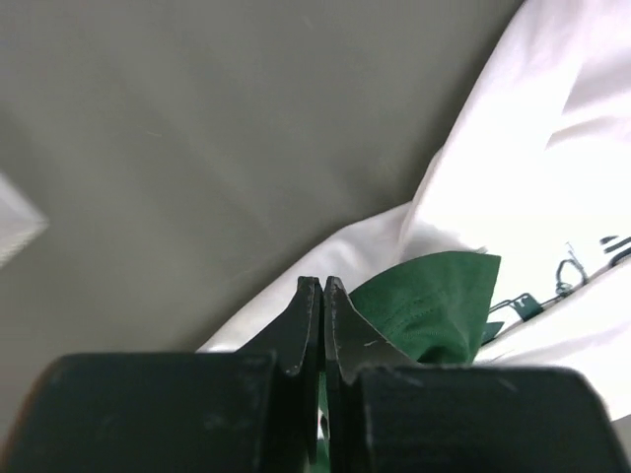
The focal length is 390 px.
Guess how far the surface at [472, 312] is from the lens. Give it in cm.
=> It's roughly 23.4 cm from the lens.
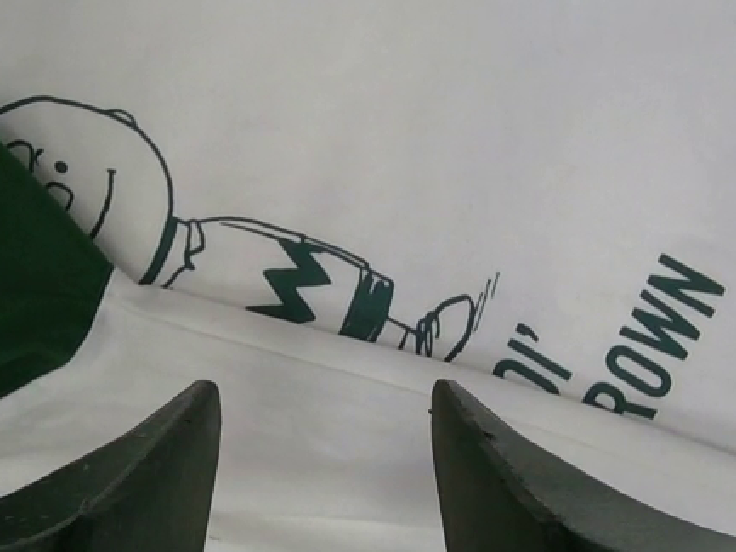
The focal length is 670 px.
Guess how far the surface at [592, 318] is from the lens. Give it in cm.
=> It's roughly 27.4 cm from the lens.
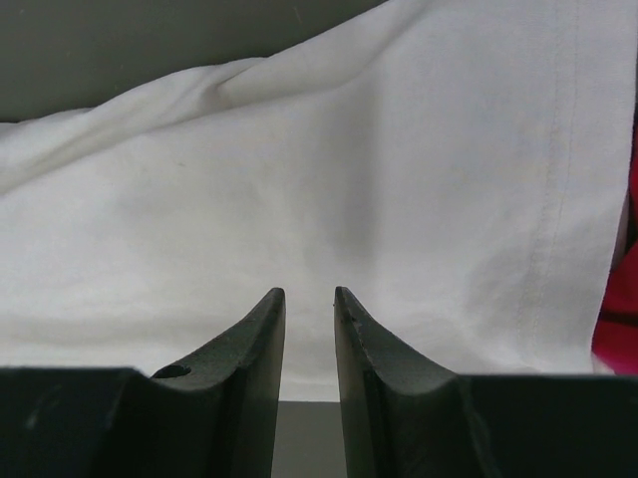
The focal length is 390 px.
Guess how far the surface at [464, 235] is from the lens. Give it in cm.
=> It's roughly 16.5 cm from the lens.
